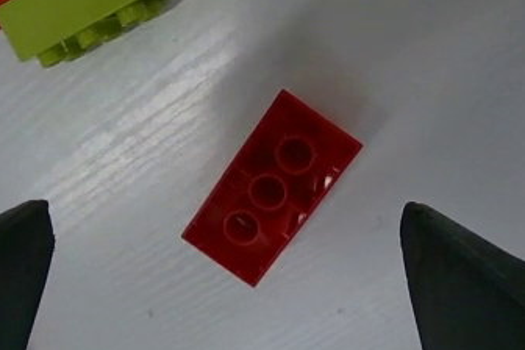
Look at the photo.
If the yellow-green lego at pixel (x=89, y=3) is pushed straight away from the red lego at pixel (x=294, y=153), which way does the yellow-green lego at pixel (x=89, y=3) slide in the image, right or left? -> left
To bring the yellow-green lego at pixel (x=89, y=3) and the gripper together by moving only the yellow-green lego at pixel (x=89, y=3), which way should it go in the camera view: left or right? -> right
